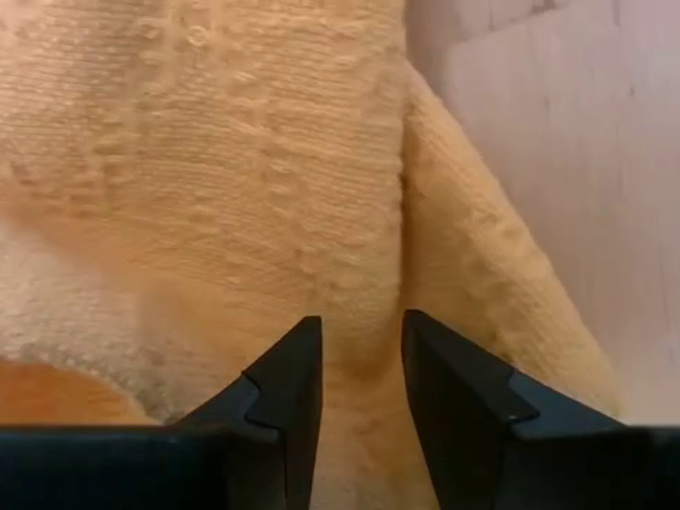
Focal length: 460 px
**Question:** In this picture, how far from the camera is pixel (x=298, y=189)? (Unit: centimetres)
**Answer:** 11.1

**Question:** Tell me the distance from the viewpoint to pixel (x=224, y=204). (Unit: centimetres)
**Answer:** 11.5

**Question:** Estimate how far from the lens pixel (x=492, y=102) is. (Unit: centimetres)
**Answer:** 11.2

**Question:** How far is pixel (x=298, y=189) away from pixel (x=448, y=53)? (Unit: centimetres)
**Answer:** 5.0

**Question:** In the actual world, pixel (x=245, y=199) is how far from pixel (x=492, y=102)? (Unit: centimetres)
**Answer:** 6.4

